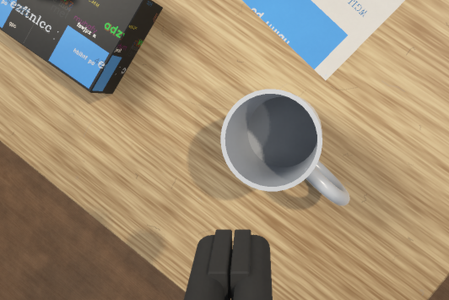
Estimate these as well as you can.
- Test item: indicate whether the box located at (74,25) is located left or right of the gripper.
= left
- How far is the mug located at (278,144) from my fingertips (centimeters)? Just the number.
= 18.2
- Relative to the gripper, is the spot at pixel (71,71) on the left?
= yes
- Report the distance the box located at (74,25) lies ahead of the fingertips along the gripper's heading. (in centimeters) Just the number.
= 20.1
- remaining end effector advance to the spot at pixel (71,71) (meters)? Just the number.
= 0.192
